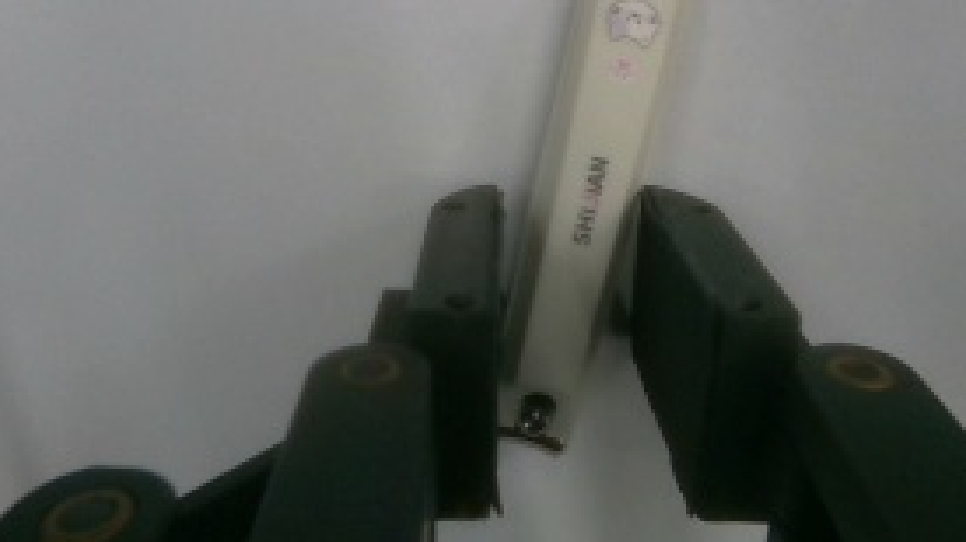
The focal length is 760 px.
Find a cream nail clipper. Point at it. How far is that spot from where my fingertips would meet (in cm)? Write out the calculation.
Where the fingertips would meet: pixel (559, 240), depth ≈ 11.2 cm
Cream nail clipper: pixel (621, 57), depth ≈ 10.1 cm
Forward = object depth - fingertip depth = 10.1 - 11.2 = -1.1 cm
Right of the fingertips ≈ 0.7 cm
Down from the fingertips ≈ -2.5 cm
Distance = sqrt(forward^2 + right^2 + down^2) = sqrt((-1.1)^2 + 0.7^2 + (-2.5)^2) = 2.8 cm
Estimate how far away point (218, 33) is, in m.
0.111
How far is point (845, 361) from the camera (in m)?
0.064
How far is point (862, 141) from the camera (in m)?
0.111
